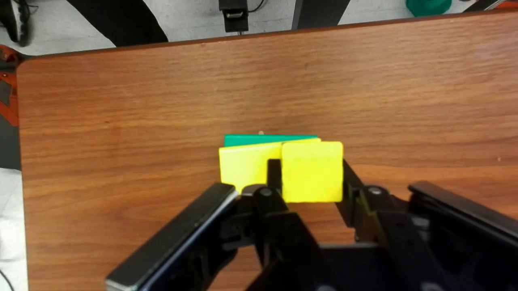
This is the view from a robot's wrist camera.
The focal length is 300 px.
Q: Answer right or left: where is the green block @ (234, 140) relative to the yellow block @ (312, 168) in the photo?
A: left
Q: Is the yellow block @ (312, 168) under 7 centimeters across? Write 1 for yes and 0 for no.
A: 1
